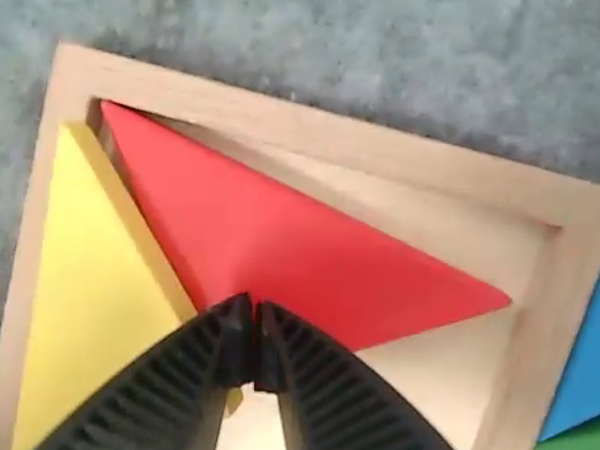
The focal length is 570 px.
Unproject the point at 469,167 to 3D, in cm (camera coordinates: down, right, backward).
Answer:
(-1.2, 3.4, -11.6)

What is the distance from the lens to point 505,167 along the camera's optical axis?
11.6 cm

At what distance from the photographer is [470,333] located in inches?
5.05

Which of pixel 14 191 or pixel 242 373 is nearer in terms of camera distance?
pixel 242 373

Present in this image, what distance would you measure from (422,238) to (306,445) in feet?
0.181

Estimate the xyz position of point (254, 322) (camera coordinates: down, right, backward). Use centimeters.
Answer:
(2.1, -1.0, -12.3)

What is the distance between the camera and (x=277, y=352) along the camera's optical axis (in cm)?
10.9

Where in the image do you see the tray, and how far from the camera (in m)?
(323,140), 0.118 m

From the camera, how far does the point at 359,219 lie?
12.6 centimetres

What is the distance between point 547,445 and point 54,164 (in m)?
0.121

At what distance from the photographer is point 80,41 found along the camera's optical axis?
0.425ft

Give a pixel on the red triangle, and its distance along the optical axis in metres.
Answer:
(298,248), 0.122 metres

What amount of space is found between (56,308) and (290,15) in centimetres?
8.0

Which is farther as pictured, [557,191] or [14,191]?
[14,191]

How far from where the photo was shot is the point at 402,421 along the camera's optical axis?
0.297ft

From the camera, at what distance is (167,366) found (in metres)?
0.100

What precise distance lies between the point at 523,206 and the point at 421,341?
0.037 metres

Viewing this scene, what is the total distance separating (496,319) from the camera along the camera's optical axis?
12.7 cm
